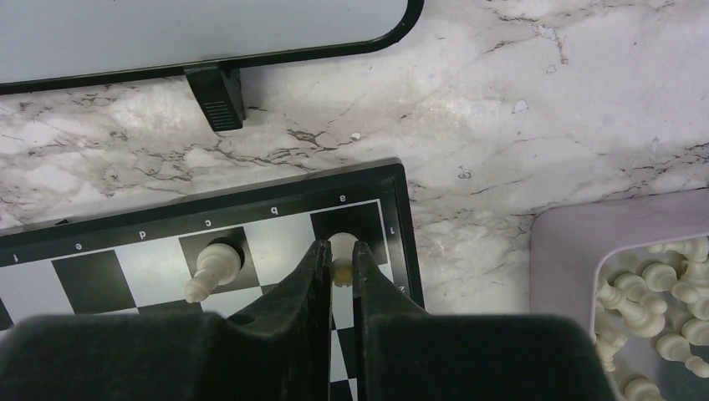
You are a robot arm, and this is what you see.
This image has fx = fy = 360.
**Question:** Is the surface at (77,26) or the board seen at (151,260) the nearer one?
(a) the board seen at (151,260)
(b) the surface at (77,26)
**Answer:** b

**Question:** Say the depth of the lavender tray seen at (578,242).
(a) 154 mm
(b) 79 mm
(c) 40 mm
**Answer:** a

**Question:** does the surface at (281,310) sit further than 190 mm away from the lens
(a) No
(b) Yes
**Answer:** a

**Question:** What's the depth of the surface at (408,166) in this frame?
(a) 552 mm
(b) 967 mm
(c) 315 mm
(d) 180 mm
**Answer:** d

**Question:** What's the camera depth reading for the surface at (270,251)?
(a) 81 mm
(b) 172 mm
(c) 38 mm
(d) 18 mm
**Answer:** b

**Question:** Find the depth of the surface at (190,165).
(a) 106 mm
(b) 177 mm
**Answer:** b

